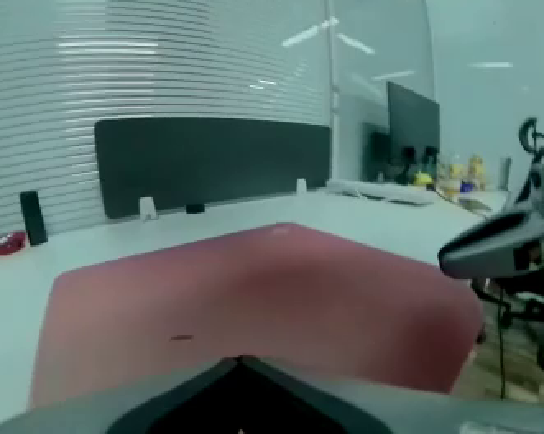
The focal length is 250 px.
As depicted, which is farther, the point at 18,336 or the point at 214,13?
the point at 214,13

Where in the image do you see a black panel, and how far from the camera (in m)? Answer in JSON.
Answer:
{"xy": [212, 160], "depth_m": 0.657}

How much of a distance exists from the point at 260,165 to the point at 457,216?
577 mm

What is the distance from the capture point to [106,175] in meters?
0.49

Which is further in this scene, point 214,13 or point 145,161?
point 214,13

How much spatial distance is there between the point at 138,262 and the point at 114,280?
0.06 m

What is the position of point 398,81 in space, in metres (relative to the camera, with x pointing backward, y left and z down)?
(-1.286, -0.726, -0.763)

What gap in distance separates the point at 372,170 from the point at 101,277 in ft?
4.10

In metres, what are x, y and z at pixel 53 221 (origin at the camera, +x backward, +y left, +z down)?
(-0.455, 0.515, 0.000)

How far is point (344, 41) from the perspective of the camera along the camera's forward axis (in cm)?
95.6

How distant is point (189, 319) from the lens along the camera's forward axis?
0.655 feet

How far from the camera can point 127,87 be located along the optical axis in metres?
0.51

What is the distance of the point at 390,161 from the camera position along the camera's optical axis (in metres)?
1.04

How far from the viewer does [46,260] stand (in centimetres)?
32.7

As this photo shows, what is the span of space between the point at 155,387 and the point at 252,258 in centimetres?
27.3

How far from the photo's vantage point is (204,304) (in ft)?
0.73

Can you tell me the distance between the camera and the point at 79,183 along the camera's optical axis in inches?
19.09

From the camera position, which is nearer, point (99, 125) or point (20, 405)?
point (20, 405)
